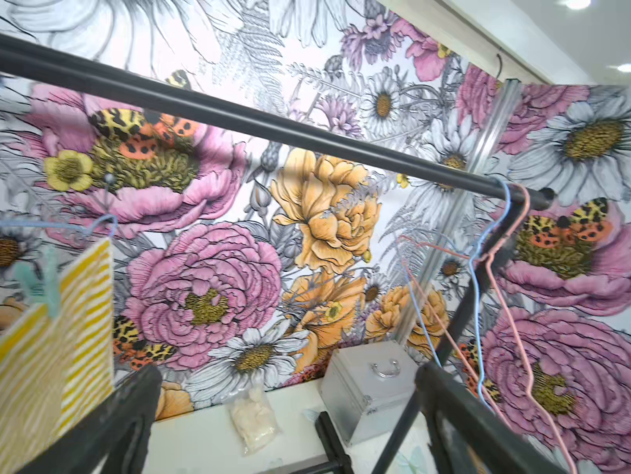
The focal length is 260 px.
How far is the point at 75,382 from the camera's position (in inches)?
12.53

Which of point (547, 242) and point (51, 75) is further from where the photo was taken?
point (547, 242)

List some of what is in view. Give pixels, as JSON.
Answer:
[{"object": "green pin", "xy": [39, 283]}]

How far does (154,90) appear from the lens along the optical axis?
0.535 feet

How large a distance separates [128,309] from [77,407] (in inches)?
7.49

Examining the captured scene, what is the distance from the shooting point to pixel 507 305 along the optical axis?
2.526 ft

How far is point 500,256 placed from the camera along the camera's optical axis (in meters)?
0.396

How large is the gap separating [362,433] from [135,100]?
83.1 cm

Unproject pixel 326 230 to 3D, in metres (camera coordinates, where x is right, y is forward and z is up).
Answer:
(0.024, 0.668, 0.015)

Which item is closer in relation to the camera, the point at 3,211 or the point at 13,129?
the point at 13,129

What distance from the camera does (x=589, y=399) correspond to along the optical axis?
2.109ft

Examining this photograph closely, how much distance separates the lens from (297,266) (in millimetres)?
666

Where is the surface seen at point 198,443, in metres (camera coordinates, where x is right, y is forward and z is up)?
(-0.274, 0.609, -0.450)

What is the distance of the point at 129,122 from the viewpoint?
0.381 m

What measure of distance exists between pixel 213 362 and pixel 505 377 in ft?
2.535

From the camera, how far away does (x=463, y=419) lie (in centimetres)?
7.8

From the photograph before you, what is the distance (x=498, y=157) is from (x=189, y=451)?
106.4 cm

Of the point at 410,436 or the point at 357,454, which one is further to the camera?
the point at 410,436
